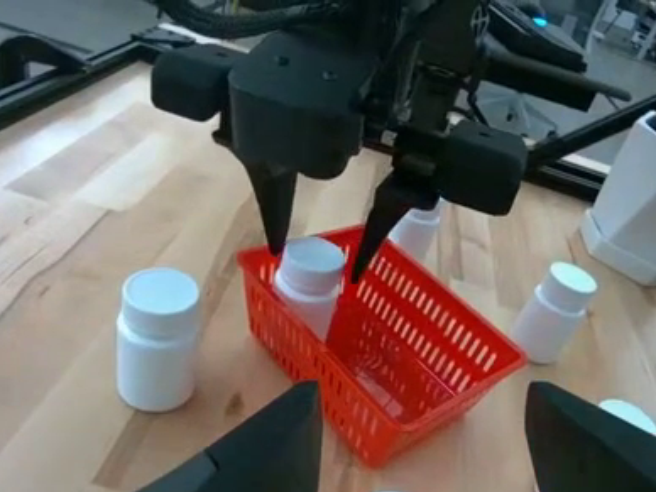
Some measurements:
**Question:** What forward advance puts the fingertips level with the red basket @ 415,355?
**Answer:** 0.249 metres

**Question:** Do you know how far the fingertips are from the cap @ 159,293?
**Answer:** 0.191 metres

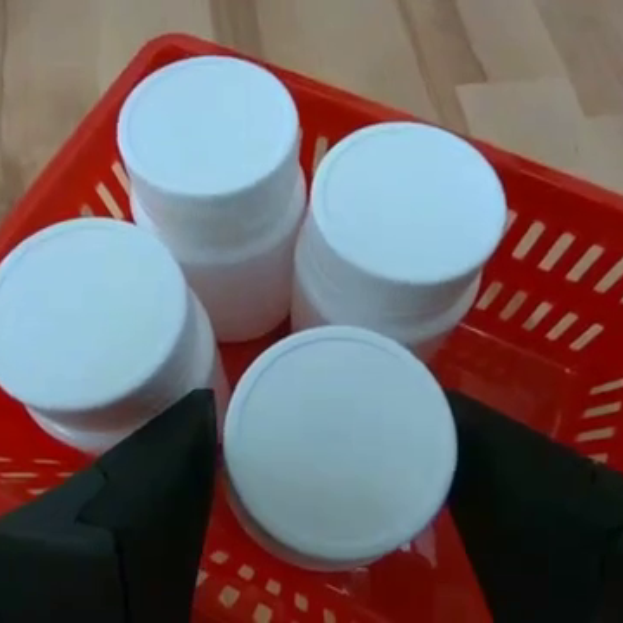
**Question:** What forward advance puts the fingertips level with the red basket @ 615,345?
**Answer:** 0.037 metres

